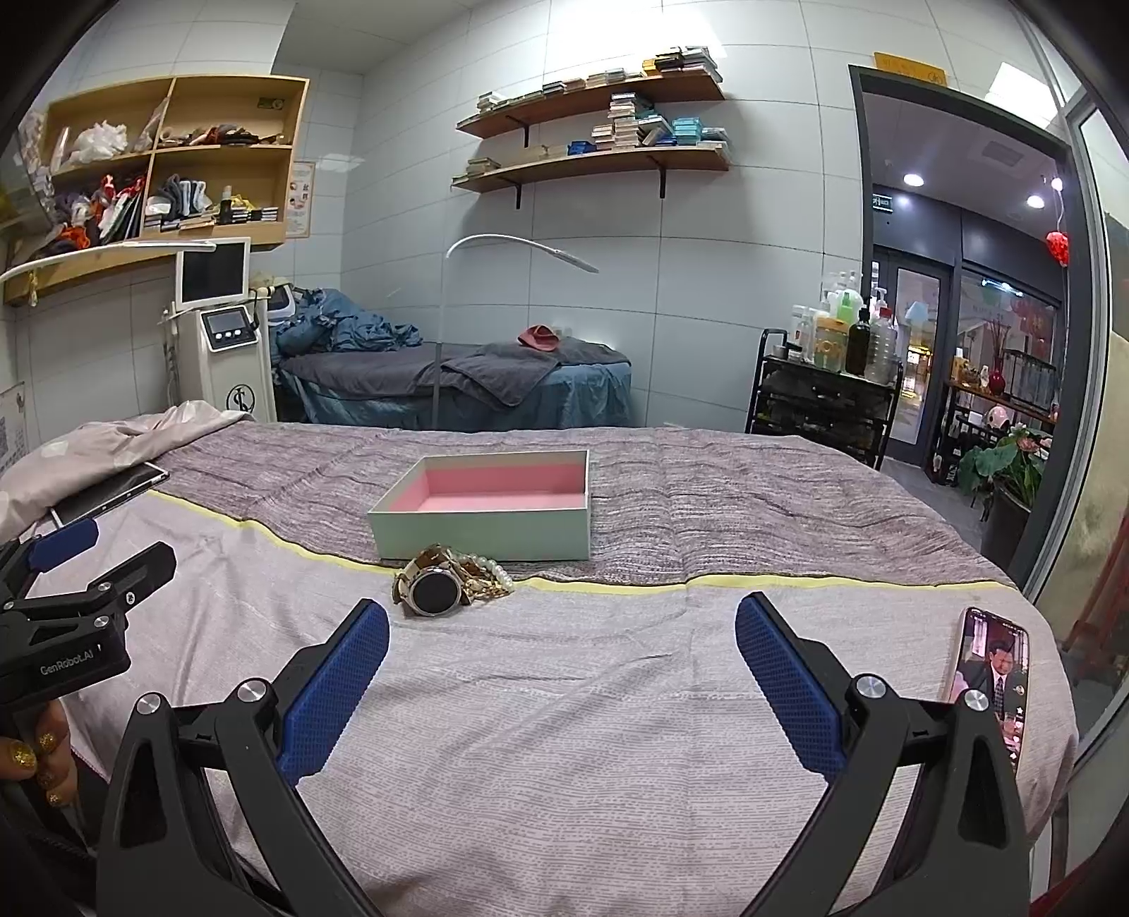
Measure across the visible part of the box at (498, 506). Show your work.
Physical size: about 22.6 cm
Edge pixels: (369, 510), (589, 504)
Size in pixels = sqrt((589 - 369)^2 + (510 - 504)^2) = 220 px
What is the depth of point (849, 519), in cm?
44.0
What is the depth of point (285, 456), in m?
0.60
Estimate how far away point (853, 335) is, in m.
0.80
